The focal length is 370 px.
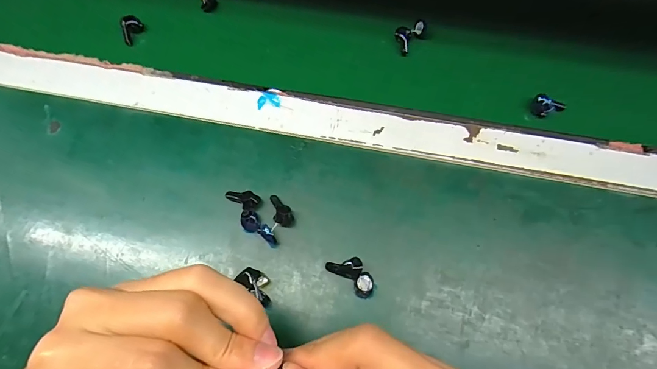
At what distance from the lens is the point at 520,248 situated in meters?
0.30

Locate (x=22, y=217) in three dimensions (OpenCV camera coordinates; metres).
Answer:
(-0.266, 0.029, 0.319)

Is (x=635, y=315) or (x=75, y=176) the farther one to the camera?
(x=75, y=176)

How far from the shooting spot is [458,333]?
279mm

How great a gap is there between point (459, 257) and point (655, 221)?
16.6 centimetres

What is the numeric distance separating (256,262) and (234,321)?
13.8 cm

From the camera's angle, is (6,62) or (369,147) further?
(6,62)

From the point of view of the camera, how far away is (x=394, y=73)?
16.91 inches

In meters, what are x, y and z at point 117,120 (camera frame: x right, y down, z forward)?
(-0.202, -0.062, 0.353)

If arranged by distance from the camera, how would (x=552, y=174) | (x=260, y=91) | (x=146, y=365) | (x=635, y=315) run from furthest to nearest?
(x=260, y=91), (x=552, y=174), (x=635, y=315), (x=146, y=365)

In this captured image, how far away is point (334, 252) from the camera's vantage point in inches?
11.90

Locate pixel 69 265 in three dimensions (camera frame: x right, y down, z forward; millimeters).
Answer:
(-215, 68, 306)

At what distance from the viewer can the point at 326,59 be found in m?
0.46

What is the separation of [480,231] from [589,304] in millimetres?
93

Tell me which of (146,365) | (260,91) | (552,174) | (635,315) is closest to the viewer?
(146,365)

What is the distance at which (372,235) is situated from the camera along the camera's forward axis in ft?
1.00

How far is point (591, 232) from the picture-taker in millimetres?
300

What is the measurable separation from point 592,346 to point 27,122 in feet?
1.70

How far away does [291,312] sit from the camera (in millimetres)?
289

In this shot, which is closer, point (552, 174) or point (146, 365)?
point (146, 365)

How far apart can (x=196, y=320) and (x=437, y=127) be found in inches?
10.49

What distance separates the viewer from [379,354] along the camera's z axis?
0.16m

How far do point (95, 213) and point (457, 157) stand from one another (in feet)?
1.05
